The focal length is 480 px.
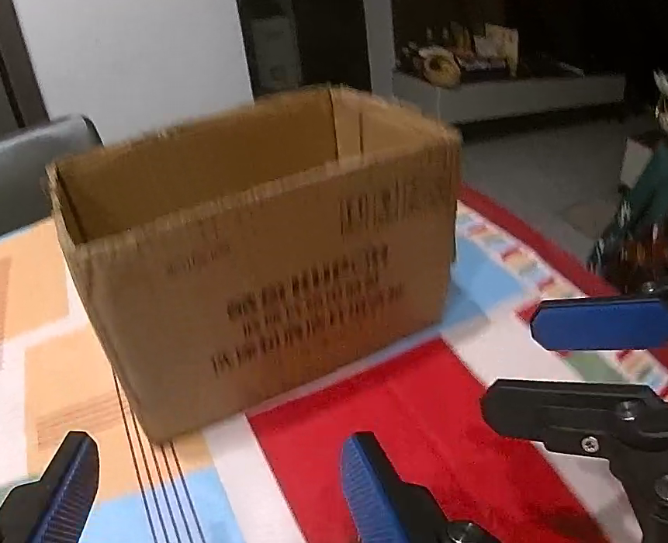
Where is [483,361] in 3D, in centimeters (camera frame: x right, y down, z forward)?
(11.2, 6.3, 33.5)

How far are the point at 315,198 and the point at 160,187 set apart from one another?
155 mm

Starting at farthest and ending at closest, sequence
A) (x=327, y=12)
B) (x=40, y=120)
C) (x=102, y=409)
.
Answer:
(x=327, y=12) > (x=40, y=120) > (x=102, y=409)

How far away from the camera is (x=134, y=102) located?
120.2cm

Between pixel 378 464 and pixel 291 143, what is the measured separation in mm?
315

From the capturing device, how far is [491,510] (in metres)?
0.24

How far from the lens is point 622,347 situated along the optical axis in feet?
0.46

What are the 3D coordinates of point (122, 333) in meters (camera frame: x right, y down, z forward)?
(-0.103, 0.030, 0.215)

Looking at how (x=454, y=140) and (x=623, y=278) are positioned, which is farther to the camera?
(x=623, y=278)

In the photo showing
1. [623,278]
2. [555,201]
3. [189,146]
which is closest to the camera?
[189,146]

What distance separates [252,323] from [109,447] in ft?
0.44

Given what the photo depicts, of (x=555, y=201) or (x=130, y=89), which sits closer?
(x=130, y=89)

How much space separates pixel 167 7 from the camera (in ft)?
3.63

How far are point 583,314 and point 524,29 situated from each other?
9.764ft

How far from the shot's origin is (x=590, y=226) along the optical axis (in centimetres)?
188.1

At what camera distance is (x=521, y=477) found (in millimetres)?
259

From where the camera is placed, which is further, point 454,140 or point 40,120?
point 40,120

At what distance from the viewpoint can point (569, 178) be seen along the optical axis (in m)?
2.24

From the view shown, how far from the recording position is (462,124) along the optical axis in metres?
2.47

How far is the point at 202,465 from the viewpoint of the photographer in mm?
267

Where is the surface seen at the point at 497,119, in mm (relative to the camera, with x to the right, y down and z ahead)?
(985, -882, 2580)

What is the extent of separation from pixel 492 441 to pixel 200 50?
50.36 inches

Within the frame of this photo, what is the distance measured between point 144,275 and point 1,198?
517 mm
